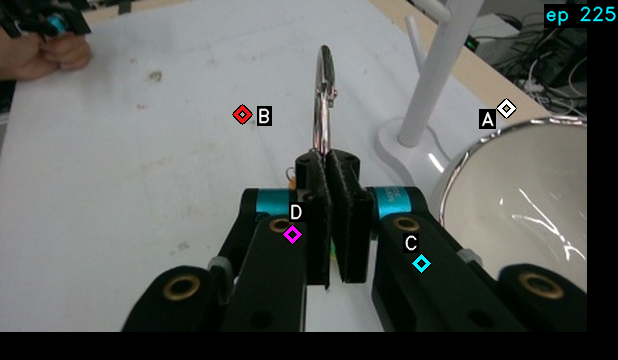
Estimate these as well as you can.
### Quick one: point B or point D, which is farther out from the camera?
point B

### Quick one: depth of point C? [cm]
6cm

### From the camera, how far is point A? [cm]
33cm

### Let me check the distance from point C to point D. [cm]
3cm

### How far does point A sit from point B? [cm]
29cm

